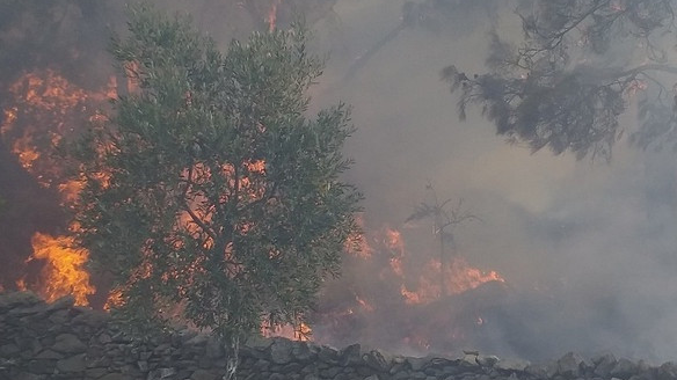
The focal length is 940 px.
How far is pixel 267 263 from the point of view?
31.3ft

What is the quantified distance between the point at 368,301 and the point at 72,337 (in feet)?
26.0

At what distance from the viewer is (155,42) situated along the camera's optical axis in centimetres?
985

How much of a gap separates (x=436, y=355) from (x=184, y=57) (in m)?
6.09

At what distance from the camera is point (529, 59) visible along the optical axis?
18.2 meters

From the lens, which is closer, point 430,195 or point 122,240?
point 122,240

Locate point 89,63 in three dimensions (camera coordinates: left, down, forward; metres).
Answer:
(5.41, -2.80, 21.88)

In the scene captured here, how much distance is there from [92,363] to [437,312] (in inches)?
337

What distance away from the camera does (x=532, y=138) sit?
60.3 feet

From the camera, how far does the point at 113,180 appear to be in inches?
383

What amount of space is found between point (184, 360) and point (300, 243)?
5.49m

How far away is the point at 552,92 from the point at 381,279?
21.5ft

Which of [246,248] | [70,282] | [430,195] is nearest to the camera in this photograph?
[246,248]

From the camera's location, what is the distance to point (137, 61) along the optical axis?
10026 millimetres

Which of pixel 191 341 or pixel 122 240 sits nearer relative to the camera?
pixel 122 240

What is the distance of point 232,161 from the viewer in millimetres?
9735

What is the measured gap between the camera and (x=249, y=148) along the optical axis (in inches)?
384

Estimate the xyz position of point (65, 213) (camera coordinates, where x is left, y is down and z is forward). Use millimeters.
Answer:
(5401, 483, 19939)

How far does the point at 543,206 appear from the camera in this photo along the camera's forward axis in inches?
930

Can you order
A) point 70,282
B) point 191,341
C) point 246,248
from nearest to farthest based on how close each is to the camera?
1. point 246,248
2. point 191,341
3. point 70,282

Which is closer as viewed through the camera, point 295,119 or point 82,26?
point 295,119

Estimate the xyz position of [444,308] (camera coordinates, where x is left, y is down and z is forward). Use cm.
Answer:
(-240, 268, 2110)

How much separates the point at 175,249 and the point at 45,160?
40.6ft
